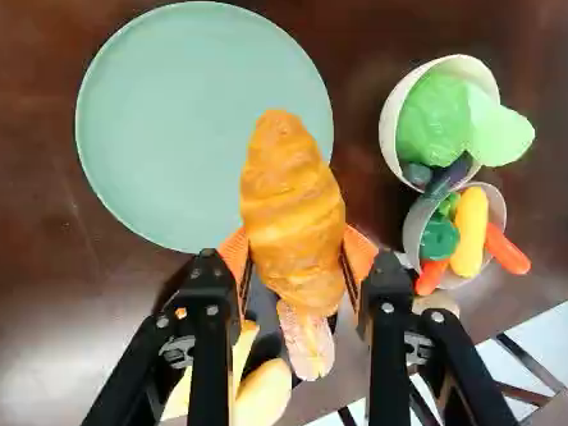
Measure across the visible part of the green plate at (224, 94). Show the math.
Actual span ≈ 24.3 cm
Endpoints: (96, 192), (295, 41)
Span in the image = √((295 - 96)² + (192 - 41)²) = 250 px
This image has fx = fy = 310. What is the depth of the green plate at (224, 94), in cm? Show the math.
Depth = focal length · actual span / span in the image = 310 · 24.3 / 250 = 30.1 cm
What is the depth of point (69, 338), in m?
0.33
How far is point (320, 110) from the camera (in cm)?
34.8
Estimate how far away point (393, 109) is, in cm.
33.8
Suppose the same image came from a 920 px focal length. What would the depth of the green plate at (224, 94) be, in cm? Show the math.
Depth = focal length · actual span / span in the image = 920 · 24.3 / 250 = 89.4 cm
